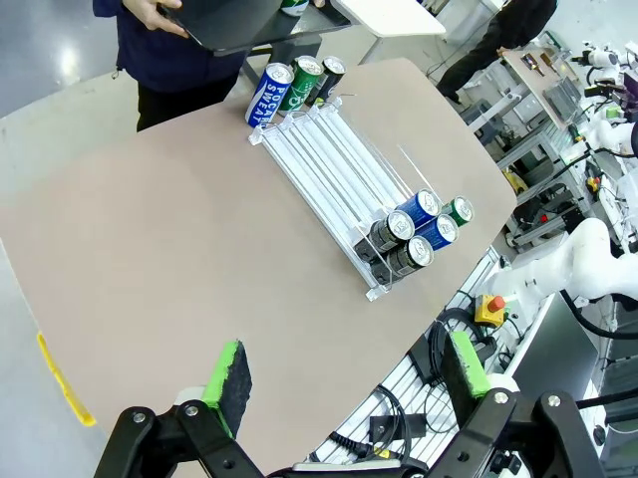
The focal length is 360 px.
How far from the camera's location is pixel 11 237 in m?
0.404

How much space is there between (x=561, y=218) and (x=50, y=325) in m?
2.777

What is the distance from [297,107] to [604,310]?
12.381ft

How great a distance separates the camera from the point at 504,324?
98.0 centimetres

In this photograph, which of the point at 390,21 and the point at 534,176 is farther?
the point at 534,176

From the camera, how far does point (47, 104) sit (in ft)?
4.378

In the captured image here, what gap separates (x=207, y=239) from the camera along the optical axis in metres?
0.551

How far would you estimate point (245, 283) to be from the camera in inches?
21.75

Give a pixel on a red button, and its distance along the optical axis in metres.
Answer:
(492, 304), 0.877 metres

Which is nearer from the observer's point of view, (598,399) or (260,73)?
(598,399)

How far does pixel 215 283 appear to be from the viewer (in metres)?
0.532

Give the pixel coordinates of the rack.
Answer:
[339,169]

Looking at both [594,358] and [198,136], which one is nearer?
[198,136]

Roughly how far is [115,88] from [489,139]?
8.043 feet

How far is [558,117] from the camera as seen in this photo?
175.1 cm

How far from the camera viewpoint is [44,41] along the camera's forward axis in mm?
1416

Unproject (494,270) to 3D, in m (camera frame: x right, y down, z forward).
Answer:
(0.569, 0.086, 1.069)

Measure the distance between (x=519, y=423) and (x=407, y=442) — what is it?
718mm

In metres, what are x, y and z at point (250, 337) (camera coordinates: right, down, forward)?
(-0.102, 0.141, 0.526)
